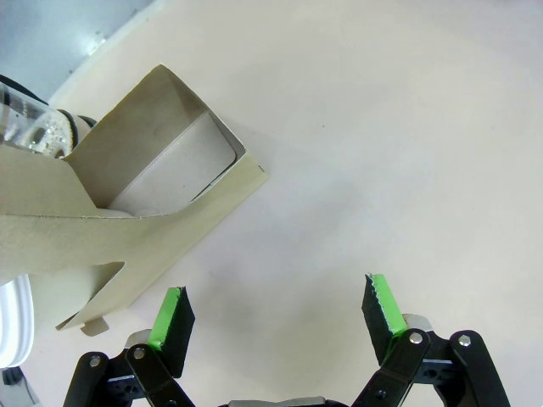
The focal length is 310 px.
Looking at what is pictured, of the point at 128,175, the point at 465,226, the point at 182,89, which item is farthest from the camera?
the point at 128,175

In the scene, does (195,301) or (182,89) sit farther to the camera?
(195,301)

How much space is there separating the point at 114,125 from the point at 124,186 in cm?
8.4

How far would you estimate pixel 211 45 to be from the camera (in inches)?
10.45

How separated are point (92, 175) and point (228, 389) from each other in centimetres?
21.5

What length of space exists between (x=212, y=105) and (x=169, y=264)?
0.14 meters

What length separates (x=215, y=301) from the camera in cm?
24.7

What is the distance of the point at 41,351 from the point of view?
0.891 feet

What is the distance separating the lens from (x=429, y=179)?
23.0cm

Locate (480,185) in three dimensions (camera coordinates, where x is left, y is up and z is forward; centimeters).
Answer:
(-18.1, 2.0, 22.3)

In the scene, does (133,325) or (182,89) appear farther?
(133,325)

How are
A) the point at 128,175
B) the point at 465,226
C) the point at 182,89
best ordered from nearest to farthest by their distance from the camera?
the point at 182,89 → the point at 465,226 → the point at 128,175

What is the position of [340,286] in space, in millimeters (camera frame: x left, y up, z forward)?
(-55, -62, 234)

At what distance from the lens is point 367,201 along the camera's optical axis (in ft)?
0.78

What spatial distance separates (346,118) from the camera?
243mm

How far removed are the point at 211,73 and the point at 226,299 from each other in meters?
0.20

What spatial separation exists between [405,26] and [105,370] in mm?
335

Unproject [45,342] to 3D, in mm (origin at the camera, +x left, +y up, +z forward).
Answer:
(270, -161, 271)

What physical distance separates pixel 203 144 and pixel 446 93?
223mm

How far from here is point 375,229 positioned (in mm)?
234

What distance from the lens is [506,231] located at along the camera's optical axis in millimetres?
216

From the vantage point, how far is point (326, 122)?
0.805 ft
